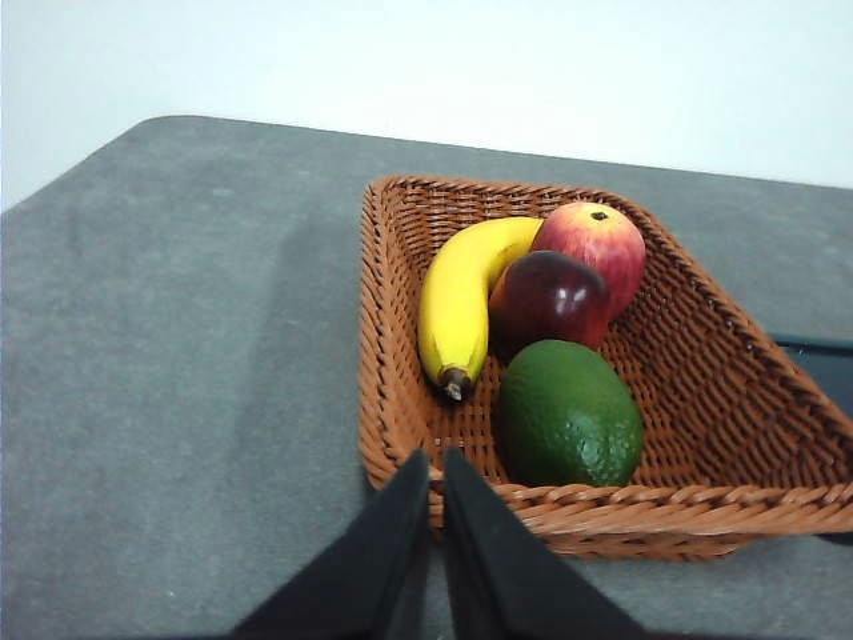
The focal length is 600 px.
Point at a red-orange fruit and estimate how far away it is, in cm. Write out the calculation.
Pixel: (596, 240)
Endpoints: (556, 210), (638, 287)
Size in the image = √((638 - 556)² + (287 - 210)²) = 112 px
Actual size ≈ 6.5 cm
Distance from the camera = focal length · actual size / size in the image = 600 · 6.5 / 112 = 34.8 cm
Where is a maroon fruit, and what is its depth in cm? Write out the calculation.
Pixel: (549, 300)
Endpoints: (489, 309), (609, 293)
Size in the image = √((609 - 489)² + (309 - 293)²) = 121 px
Actual size ≈ 6.1 cm
Distance from the camera = focal length · actual size / size in the image = 600 · 6.1 / 121 = 30.2 cm
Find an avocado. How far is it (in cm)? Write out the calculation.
Pixel: (572, 415)
Endpoints: (495, 411), (639, 413)
Size in the image = √((639 - 495)² + (413 - 411)²) = 144 px
Actual size ≈ 6.0 cm
Distance from the camera = focal length · actual size / size in the image = 600 · 6.0 / 144 = 25.0 cm
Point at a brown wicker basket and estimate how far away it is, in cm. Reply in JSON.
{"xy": [401, 442], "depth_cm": 20.9}
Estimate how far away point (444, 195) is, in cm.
40.7
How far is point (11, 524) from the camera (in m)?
0.225
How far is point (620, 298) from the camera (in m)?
0.340
